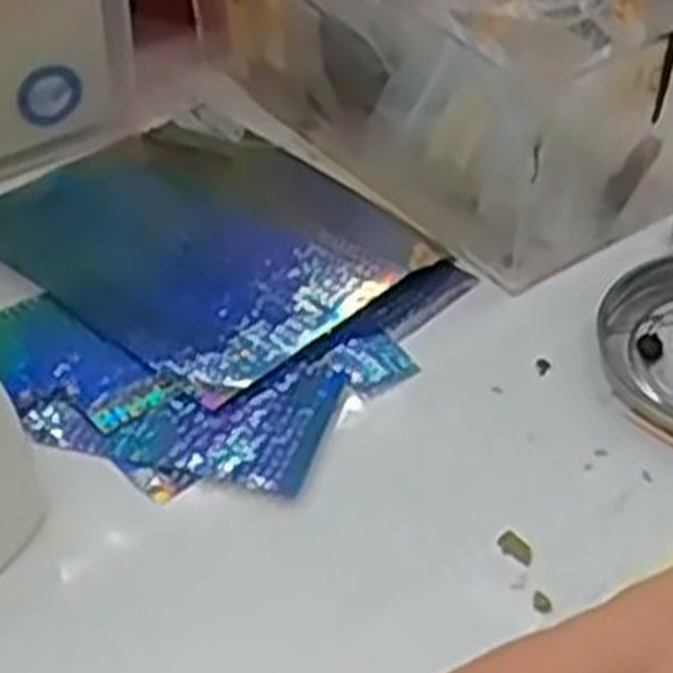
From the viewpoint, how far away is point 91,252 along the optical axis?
1.306ft

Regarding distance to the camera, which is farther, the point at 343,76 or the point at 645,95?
the point at 343,76

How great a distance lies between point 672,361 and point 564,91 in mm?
82

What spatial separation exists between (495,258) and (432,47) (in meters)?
0.065

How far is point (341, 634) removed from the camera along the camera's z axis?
0.961ft

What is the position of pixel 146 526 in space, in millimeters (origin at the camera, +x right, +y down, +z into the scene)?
(-47, 48, 321)

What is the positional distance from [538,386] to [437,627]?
8.9 cm

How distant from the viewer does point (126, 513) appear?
324mm

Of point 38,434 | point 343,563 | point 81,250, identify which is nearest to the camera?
point 343,563

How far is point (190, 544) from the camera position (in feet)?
1.038

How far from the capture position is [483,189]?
38.4cm

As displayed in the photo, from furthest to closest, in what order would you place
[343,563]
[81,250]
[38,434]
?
[81,250]
[38,434]
[343,563]

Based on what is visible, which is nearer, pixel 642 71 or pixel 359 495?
pixel 359 495

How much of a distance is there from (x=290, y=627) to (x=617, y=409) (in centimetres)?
11.3

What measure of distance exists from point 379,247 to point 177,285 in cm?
6.3

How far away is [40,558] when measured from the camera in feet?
1.031

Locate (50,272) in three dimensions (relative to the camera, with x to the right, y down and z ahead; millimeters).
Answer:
(-84, -19, 386)

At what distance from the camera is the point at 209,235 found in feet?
1.332

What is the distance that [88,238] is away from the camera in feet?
1.324

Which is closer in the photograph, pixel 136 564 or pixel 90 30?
pixel 136 564

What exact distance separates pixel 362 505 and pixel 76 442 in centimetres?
7.8

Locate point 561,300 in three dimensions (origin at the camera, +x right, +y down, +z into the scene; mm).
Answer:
(67, -11, 380)

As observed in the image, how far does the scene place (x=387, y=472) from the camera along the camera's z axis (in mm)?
331
